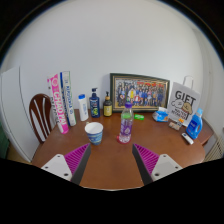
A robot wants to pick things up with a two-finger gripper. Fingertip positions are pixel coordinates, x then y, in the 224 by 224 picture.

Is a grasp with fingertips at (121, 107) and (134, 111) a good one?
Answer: Yes

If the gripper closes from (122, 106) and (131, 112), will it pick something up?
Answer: Yes

